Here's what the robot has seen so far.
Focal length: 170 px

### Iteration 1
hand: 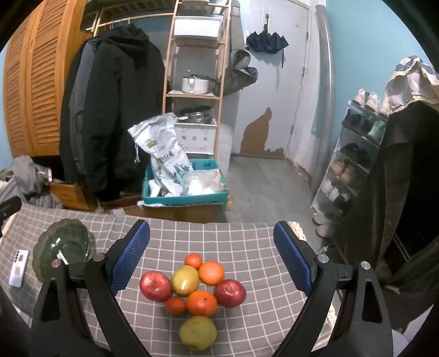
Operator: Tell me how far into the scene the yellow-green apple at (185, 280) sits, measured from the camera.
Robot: 314 mm
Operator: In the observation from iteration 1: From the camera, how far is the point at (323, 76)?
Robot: 1119 mm
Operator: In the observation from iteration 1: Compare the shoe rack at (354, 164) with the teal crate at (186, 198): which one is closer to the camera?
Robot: the teal crate

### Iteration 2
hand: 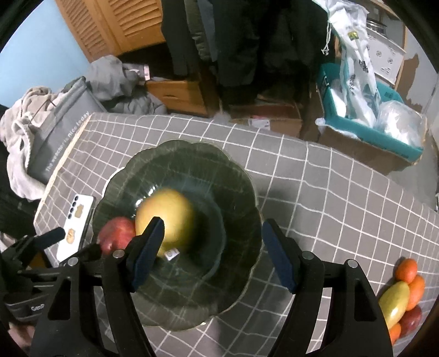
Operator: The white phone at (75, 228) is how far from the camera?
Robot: 247 mm
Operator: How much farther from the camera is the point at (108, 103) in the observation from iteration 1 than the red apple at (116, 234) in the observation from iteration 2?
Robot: 361 mm
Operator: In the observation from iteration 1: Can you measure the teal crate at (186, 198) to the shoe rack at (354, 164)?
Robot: 1036 mm
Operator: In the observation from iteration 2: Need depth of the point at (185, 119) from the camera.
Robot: 293 mm
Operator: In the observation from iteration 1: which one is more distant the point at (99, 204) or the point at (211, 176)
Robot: the point at (99, 204)
